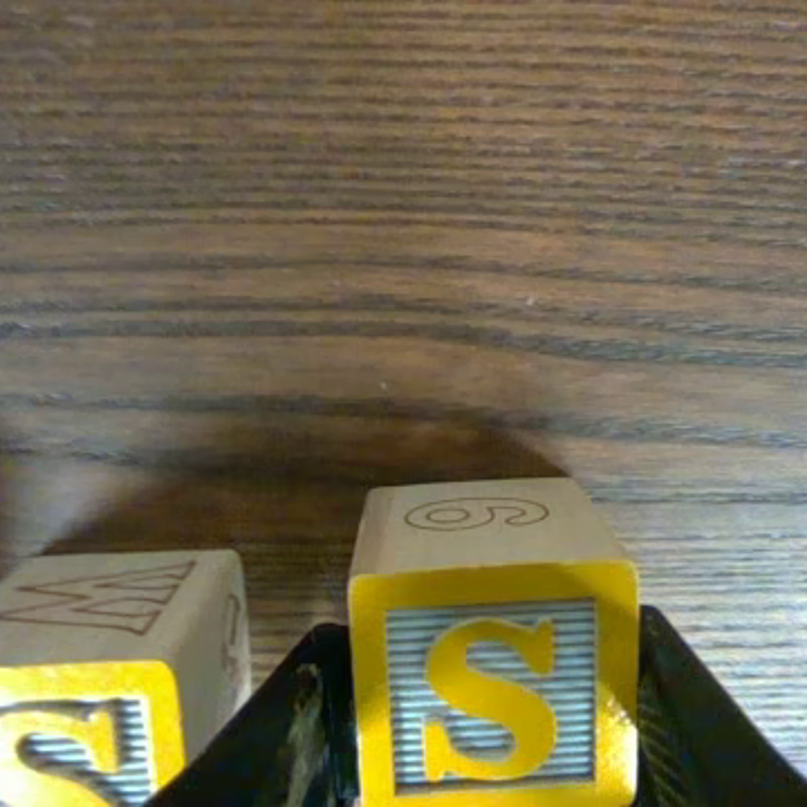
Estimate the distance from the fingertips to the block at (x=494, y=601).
My estimate: 2.3 cm.

